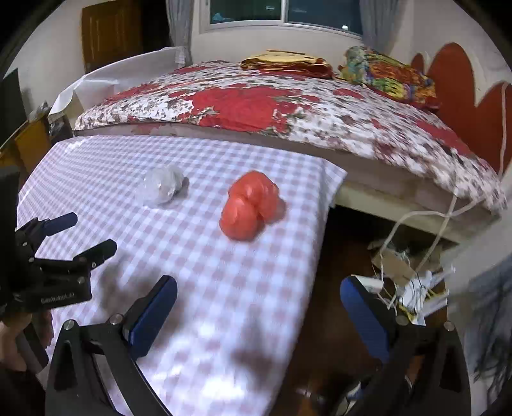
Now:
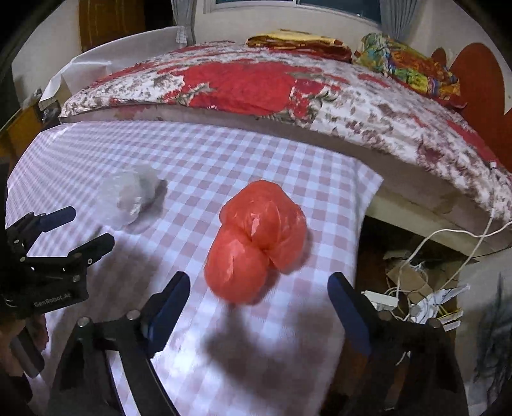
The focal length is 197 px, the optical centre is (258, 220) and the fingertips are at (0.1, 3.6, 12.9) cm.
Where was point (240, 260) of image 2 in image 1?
[241, 209]
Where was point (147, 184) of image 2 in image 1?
[177, 178]
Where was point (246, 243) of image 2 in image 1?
[244, 201]
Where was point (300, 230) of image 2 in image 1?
[275, 195]
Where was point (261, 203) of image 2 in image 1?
[252, 181]
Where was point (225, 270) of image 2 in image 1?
[233, 215]
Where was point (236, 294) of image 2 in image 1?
[239, 231]
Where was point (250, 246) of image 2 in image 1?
[247, 203]
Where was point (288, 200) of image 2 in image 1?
[269, 181]
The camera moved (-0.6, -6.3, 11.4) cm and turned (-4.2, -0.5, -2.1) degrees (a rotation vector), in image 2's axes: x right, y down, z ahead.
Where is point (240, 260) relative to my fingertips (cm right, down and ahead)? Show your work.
Match in image 1: (241, 209)
Lens distortion: small
Corrected for the turn = (241, 209) rotated by (4.2, 0.5, 2.1) degrees = (243, 194)
Disparity in y = 194 - 260 = -66 px
Pixels from centre = 194 - 220 = -26 px
Depth = (focal length * move down - pixels from centre * move ahead) / disparity = (197 * (-6.3) - (-26) * 11.4) / (-66) = (-1241.1 - (-296.4)) / (-66) = -944.7 / (-66) = 14.3 cm
Right of the camera = (x - centre x) * depth / focal length = (240 - 258) * 14.3 / 197 = -1.3 cm
Down from the camera = (y - centre y) * depth / focal length = (260 - 220) * 14.3 / 197 = 2.9 cm
From the fingertips = (right, down, depth) - fingertips = (-1.3, 2.9, 14.3) - (0.1, 3.6, 12.9) = (-1.4, -0.7, 1.4) cm
If I closed now, would that point be between the fingertips? no
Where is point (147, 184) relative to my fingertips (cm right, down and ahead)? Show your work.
Match in image 1: (177, 178)
Lens distortion: too large to triangulate
Estimated depth ≈ 20.1 cm
Right of the camera ≈ -12.9 cm
Down from the camera ≈ -4.2 cm
From the fingertips = (right, down, depth) - fingertips = (-12.9, -4.2, 20.1) - (0.1, 3.6, 12.9) = (-13.0, -7.8, 7.2) cm
If I closed now, would that point be between the fingertips? no
